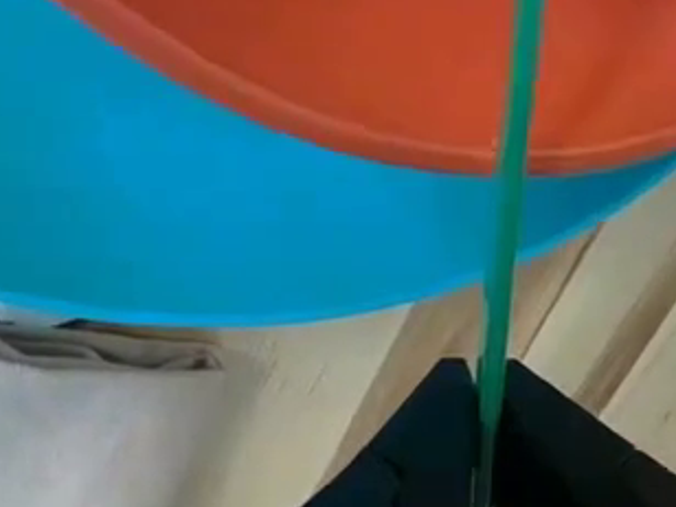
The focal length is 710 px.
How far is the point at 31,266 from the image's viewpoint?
0.125m

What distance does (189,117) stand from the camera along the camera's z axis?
137mm

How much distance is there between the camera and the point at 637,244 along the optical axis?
7.82 inches

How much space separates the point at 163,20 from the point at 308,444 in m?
0.155

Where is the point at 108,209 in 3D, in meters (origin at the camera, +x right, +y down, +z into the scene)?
(-0.040, -0.008, 0.132)

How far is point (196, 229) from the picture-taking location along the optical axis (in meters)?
0.137

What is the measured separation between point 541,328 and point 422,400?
0.126 meters

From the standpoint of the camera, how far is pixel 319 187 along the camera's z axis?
145 mm

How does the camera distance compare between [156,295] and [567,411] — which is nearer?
[567,411]

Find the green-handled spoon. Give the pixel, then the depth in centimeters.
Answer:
[516, 132], 7.9 centimeters

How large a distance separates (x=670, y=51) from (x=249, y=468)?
15.4 centimetres

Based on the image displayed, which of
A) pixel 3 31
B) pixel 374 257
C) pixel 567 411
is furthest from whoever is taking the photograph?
pixel 374 257

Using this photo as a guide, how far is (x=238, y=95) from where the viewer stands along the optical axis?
0.222ft

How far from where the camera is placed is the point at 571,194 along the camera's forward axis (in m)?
0.148

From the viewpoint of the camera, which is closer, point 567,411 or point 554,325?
point 567,411

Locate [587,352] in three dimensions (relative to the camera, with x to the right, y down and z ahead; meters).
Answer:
(0.078, 0.031, 0.213)

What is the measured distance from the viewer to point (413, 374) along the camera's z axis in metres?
0.199

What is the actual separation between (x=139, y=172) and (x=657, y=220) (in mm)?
143
